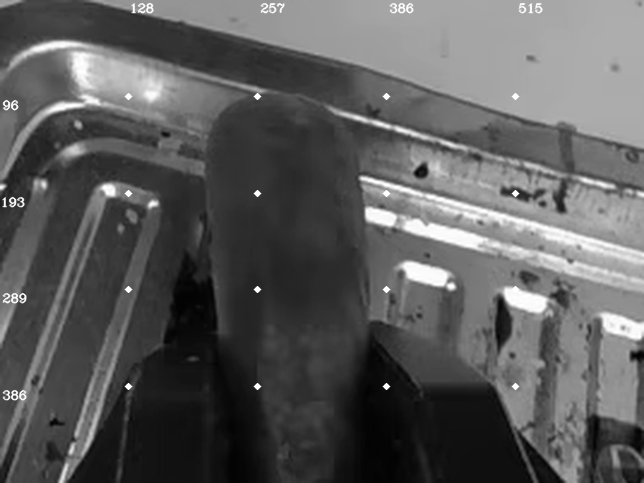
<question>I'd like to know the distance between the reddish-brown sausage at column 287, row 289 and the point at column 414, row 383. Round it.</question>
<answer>2 cm</answer>
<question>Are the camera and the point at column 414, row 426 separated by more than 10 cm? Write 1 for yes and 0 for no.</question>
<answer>0</answer>
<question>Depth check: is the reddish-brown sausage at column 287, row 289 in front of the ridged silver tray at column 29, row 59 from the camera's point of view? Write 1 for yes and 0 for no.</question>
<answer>1</answer>
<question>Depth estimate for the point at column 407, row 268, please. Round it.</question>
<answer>13 cm</answer>
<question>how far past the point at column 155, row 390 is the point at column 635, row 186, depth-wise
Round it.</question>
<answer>6 cm</answer>
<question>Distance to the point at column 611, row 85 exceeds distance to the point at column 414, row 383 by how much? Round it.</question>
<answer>8 cm</answer>
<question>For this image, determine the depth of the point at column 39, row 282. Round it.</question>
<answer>11 cm</answer>
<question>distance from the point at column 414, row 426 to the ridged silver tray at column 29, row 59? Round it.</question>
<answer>8 cm</answer>
